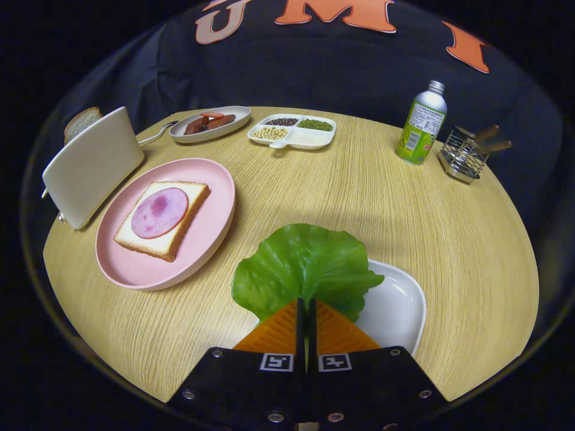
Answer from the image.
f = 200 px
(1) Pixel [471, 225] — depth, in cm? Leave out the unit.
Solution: 20.2
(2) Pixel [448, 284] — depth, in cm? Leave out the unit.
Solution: 14.9
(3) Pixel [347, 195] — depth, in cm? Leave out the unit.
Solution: 24.4
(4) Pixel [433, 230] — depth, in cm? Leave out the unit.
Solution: 20.1
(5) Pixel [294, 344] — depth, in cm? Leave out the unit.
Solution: 7.7
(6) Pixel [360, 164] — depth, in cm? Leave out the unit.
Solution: 28.9
